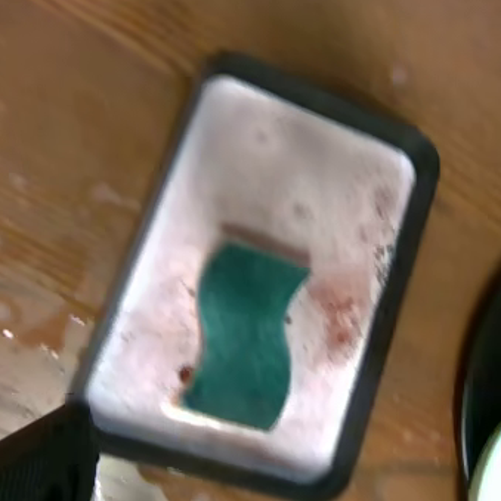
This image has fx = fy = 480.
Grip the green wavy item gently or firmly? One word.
Gently
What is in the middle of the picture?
It's a white tray with a dark rim, holding a wavy green piece that looks like a sponge.
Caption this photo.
Green sponge in a stained tray
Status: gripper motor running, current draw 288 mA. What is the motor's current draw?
The motor is drawing 288 mA.
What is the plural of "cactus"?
The plural of "cactus" is "cacti" or "cactuses".
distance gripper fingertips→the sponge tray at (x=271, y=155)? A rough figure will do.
28 centimeters
